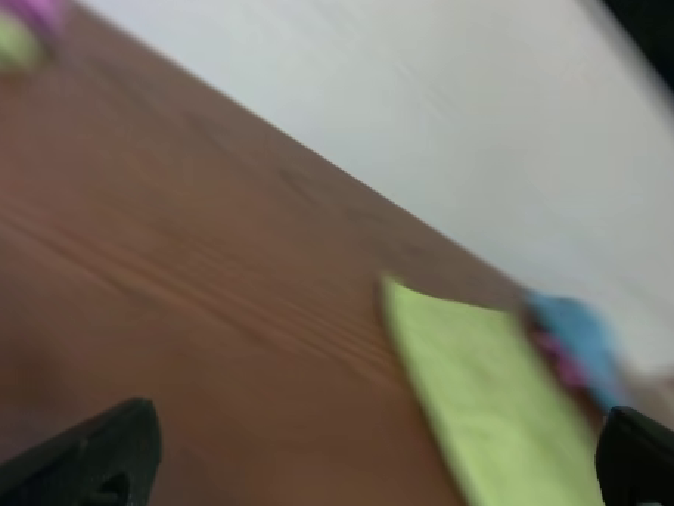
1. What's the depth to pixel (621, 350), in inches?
43.3 inches.
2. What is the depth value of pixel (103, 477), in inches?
3.2 inches.
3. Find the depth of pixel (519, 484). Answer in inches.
16.7 inches.
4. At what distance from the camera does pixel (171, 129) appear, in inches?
17.8 inches.
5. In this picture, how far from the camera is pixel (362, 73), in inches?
24.4 inches.
